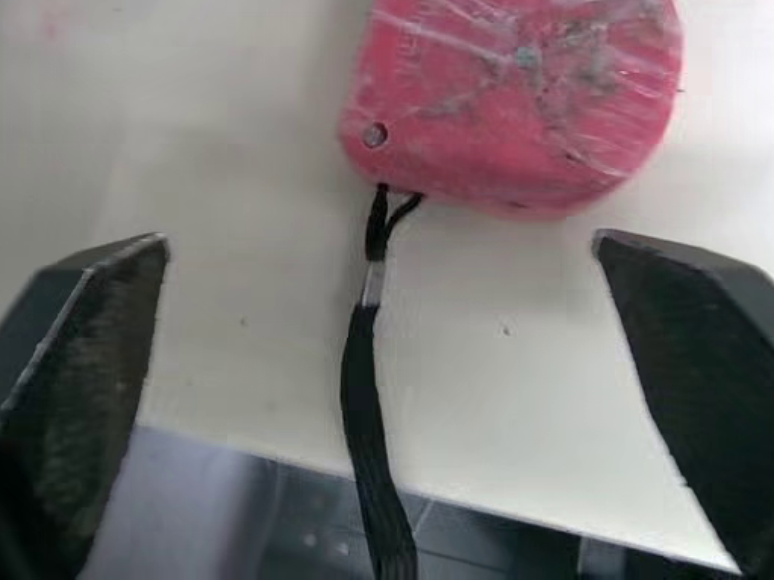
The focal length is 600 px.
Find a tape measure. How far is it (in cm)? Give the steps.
Pixel: (512, 65)
Edges: (367, 24), (674, 101)
Size in the image = sqrt((674 - 367)**2 + (101 - 24)**2) = 317 px
Real size ~ 5.6 cm
Distance = focal length * real size / size in the image = 600 * 5.6 / 317 = 10.6 cm
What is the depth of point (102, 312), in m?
0.072
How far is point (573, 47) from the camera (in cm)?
10.6
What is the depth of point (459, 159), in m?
0.106
